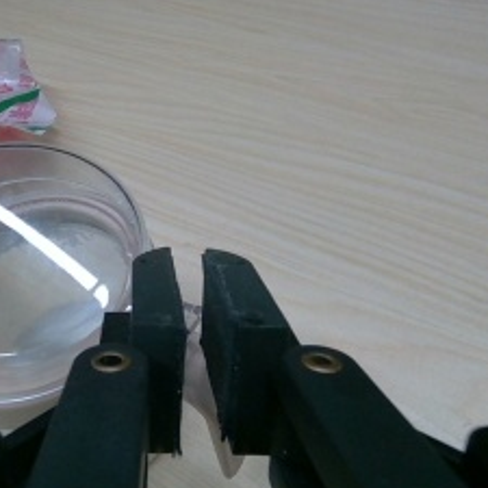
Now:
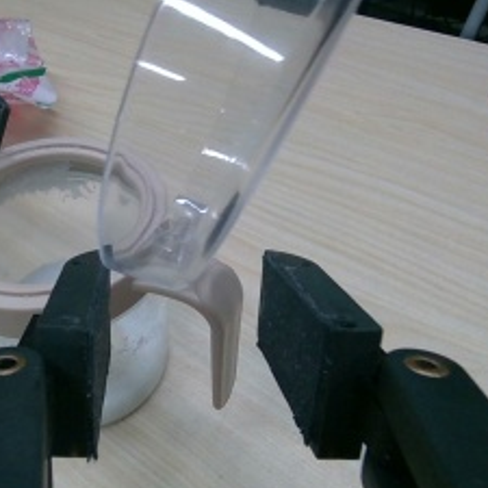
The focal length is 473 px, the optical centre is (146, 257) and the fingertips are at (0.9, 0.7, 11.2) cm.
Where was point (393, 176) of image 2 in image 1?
[420, 171]
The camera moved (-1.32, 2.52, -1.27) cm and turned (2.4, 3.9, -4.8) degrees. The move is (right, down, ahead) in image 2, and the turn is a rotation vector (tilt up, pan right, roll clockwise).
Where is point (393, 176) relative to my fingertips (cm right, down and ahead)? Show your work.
In image 1: (420, 171)
Lens distortion: small
Without the rotation = (420, 171) rotated by (-2.4, -3.9, 4.8) degrees = (382, 215)
Shift in y = 215 - 176 = 39 px
Pixels from centre = 215 - 257 = -42 px
Depth = (focal length * move down - pixels from centre * move ahead) / shift = (473 * 2.52 - (-42) * (-1.27)) / 39 = (1191.96 - 53.34) / 39 = 1138.62 / 39 = 29.2 cm
Right of the camera: about 15.4 cm
Down from the camera: about -5.0 cm
Offset = (right, down, depth) - fingertips = (15.4, -5.0, 29.2) - (0.9, 0.7, 11.2) = (14.5, -5.7, 18.0) cm
Between the fingers? no
